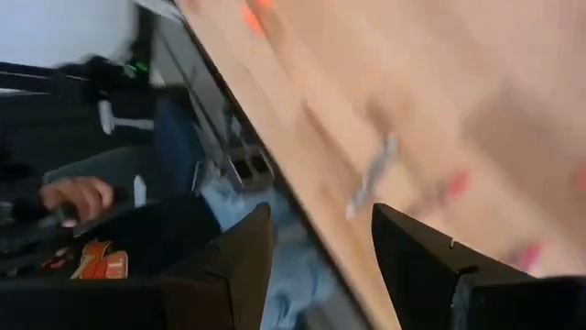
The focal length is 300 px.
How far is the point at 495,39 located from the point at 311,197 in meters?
0.215

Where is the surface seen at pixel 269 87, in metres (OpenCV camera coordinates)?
(-0.034, -0.089, 0.344)

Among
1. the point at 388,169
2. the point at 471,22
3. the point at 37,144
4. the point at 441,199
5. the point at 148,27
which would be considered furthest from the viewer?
the point at 37,144

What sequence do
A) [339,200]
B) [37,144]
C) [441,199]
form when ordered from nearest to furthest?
1. [441,199]
2. [339,200]
3. [37,144]

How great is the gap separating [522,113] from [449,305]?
154 mm

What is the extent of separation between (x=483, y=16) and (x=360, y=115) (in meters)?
0.109

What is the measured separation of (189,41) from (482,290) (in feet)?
1.769

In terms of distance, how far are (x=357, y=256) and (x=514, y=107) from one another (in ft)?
0.608

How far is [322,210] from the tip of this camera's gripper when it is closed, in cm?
21.1

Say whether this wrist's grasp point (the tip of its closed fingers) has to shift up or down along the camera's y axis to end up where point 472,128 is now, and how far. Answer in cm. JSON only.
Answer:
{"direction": "up", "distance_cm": 4.1}

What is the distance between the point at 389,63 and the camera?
0.223m

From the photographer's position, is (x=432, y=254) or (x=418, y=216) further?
(x=418, y=216)

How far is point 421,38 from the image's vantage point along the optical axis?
201 mm

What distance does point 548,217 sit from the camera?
0.168 metres

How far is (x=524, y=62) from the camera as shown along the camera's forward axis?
0.161 meters

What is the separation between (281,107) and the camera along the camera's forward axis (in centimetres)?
33.5

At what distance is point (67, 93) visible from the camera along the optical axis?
587mm

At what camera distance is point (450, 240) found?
7.5cm

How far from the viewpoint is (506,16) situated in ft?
0.534

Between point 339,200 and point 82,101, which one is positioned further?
point 82,101

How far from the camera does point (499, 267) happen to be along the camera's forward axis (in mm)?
62

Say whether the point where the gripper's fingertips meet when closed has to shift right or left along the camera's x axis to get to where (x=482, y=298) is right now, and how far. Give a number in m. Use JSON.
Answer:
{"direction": "right", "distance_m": 0.022}

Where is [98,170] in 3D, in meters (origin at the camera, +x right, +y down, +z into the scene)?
(-1.099, 0.029, 1.614)

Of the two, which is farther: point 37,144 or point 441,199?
point 37,144

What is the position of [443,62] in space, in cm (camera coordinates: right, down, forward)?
(9.5, -6.7, 19.3)

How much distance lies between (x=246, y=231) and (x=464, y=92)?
0.173 metres

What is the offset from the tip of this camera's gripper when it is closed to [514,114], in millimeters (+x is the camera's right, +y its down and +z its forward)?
(114, -48, 61)
